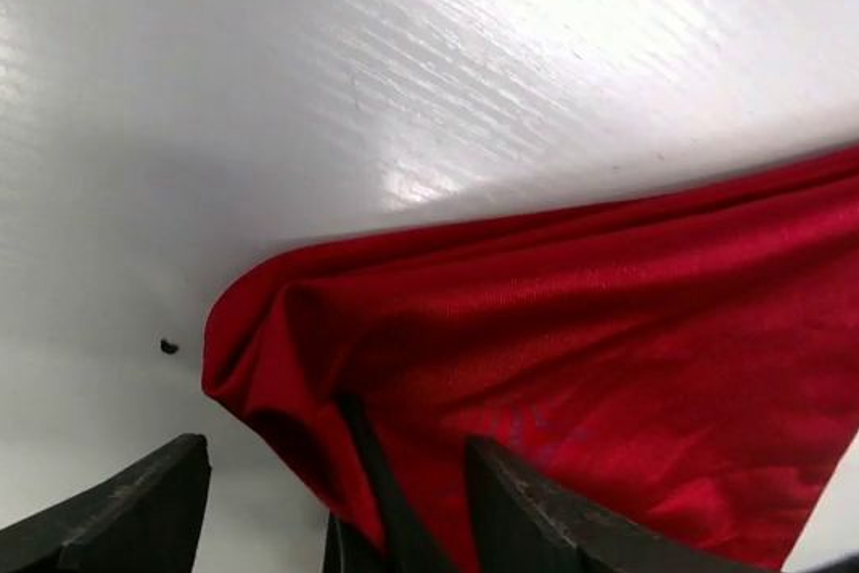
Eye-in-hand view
**The red cloth at pixel <665, 348> — left of the gripper or not?**
no

**If the hand keeps moving straight where it points, how far until the fingertips are level with the red cloth at pixel <665, 348>?**
That'd be 4.7 centimeters.

